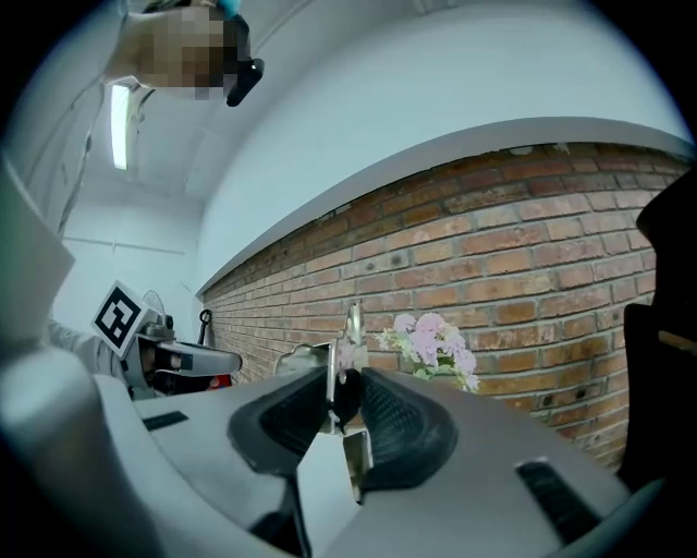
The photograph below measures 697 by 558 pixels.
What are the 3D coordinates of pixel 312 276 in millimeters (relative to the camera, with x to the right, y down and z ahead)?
(-143, -21, 651)

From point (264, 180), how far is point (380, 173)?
661mm

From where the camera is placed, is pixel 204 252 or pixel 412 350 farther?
pixel 204 252

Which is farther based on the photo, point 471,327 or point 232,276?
point 232,276

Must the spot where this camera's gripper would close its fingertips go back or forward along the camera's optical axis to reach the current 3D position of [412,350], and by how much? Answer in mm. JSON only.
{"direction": "forward", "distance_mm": 170}

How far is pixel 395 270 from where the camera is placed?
459mm

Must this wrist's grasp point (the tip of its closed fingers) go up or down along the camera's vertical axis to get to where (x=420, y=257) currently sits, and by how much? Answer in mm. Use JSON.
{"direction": "up", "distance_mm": 117}

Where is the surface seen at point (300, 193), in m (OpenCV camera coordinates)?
(-0.165, -0.306, 0.520)

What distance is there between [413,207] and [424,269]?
186mm

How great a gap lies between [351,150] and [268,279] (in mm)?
739

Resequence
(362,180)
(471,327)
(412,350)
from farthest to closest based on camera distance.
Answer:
(362,180)
(471,327)
(412,350)

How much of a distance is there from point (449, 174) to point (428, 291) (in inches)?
13.31

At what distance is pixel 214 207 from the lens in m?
1.567

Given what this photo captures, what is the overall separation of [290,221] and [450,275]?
0.576 m

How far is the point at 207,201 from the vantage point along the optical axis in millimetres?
2144

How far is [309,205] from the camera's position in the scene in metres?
0.514

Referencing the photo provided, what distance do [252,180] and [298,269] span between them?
698 millimetres

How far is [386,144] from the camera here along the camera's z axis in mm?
339

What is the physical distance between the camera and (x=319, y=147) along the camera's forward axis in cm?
48.5

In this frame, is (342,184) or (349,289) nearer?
(342,184)

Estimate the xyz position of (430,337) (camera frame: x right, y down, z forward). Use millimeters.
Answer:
(148, 99, 266)

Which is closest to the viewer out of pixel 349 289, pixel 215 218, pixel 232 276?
pixel 349 289

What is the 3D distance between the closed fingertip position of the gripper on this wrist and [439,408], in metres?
0.070

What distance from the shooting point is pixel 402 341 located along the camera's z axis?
29.7cm

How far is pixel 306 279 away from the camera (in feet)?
2.194

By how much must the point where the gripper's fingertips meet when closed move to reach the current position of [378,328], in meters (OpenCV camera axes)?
(0.098, 0.086, 0.363)

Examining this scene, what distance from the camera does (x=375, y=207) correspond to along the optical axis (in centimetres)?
50.8
